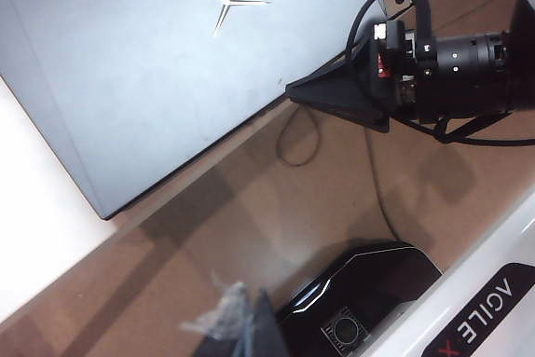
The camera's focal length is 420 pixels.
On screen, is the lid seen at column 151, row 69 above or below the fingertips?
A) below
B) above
B)
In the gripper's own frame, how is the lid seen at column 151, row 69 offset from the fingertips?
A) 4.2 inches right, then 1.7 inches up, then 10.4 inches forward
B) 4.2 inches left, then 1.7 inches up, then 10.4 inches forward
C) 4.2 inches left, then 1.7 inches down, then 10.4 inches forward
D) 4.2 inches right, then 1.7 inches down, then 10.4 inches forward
C)
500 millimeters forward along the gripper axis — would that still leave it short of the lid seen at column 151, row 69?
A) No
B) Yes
A)
